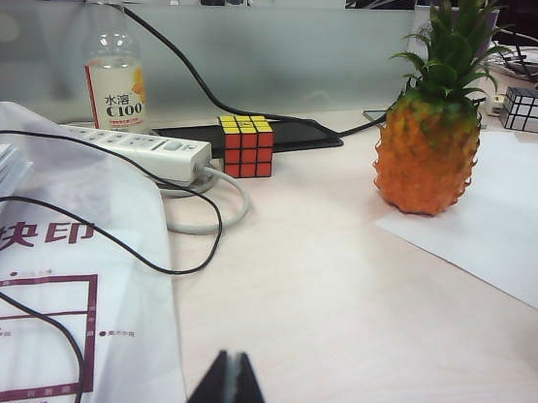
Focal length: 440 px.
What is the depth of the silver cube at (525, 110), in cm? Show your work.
True size: about 6.9 cm
Opposite edges: (523, 131), (529, 88)
Size in the image = sqrt((529 - 523)^2 + (131 - 88)^2) = 43 px
Depth = focal length * true size / size in the image = 440 * 6.9 / 43 = 70.6 cm
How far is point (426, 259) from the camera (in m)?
0.40
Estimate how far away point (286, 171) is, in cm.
54.5
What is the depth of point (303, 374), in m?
0.28
